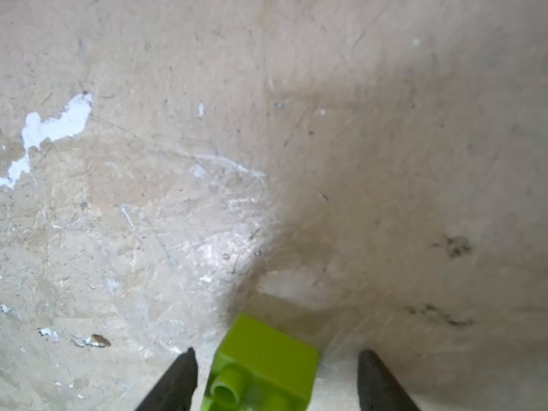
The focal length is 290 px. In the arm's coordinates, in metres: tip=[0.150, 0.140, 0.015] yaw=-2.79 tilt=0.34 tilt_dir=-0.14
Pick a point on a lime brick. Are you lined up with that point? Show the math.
Lime brick: pixel (259, 388)
Going straight down, the gripper lands at: (275, 368)
Error right in the picture ≈ -0.002 m
Error up in the picture ≈ 0.000 m
Picture right, in the arm's axes = (cos(yaw), sin(yaw)) = (cos(-2.79), sin(-2.79)) = (-0.939, -0.344)
Picture up, in the arm's axes = (-sin(yaw), cos(yaw)) = (0.344, -0.939)
Move = error right × picture right + error up × picture up = -0.002 × (-0.939, -0.344) + 0.000 × (0.344, -0.939) = (0.002, 0.001) m
Goal = tip + move = (0.150, 0.140) + (0.002, 0.001) = (0.152, 0.141) m
Distance to move = √(0.002² + 0.001²) = 0.002 m
Lined up (within 0.02 m)? 0.002 < 0.02, so yes
